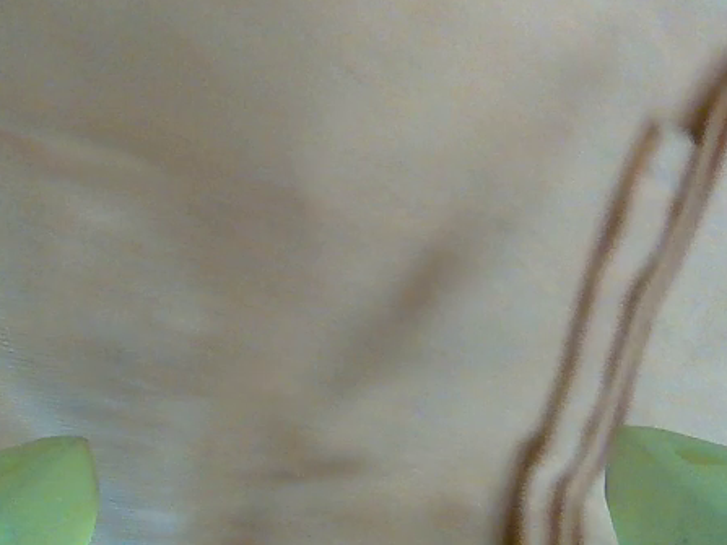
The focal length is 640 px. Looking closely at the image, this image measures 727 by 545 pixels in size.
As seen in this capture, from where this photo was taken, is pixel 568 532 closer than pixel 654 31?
No

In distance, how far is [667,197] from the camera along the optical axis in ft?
0.674

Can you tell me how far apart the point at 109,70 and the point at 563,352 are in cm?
15.4

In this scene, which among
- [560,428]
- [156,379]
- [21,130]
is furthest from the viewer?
[560,428]

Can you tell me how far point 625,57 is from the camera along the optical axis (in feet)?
0.622

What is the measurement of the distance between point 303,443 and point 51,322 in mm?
74

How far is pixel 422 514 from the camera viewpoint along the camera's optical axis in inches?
7.76

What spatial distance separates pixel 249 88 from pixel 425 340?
0.086 m

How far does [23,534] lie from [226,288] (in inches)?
3.55

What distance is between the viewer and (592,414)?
0.697ft

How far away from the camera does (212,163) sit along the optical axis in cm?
15.4

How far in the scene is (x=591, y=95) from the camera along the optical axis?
0.617 ft

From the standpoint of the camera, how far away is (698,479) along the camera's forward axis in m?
0.076

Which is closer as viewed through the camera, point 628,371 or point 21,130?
point 21,130

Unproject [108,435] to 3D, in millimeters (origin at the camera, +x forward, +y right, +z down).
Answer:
(159, -64, 41)

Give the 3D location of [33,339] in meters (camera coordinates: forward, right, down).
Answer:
(0.148, -0.079, 0.016)

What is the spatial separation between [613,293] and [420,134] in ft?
0.279

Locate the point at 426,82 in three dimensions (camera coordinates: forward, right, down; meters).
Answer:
(0.169, 0.017, -0.052)

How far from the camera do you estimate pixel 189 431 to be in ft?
0.546

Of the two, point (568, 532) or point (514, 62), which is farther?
point (568, 532)

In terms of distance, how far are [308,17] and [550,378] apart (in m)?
0.130

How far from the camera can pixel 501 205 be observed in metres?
0.185

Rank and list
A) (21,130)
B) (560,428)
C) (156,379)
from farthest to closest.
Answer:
1. (560,428)
2. (156,379)
3. (21,130)
